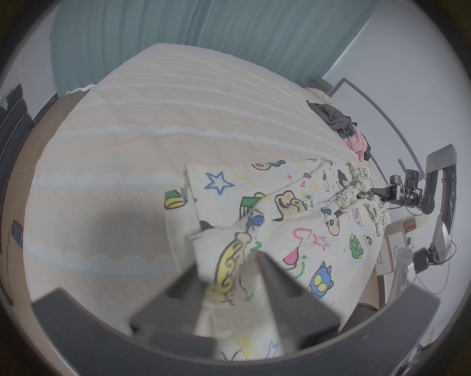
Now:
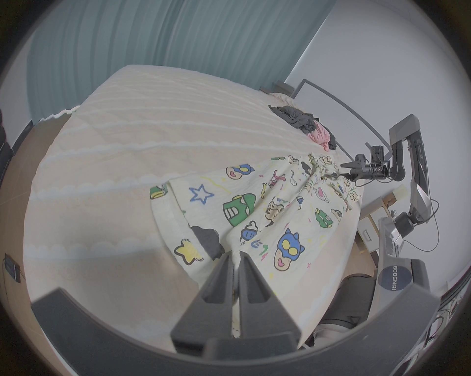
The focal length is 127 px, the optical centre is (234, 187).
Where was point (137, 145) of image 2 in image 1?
[156, 129]
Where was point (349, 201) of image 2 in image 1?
[379, 226]
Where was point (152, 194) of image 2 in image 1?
[167, 201]
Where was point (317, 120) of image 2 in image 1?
[355, 124]
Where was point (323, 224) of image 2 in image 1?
[354, 254]
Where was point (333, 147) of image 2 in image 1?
[367, 158]
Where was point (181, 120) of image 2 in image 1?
[212, 103]
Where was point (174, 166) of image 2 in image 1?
[199, 162]
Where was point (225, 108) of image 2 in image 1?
[262, 97]
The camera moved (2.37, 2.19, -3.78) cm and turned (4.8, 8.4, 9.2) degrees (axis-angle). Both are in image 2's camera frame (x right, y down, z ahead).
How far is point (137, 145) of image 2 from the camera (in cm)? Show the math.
Same point in image 1: (156, 129)
Lens distortion: too large to triangulate
Depth by eye ≈ 16.6 cm
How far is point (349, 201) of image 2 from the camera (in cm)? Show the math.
Same point in image 1: (379, 226)
Lens distortion: too large to triangulate
Depth by eye ≈ 28.8 cm
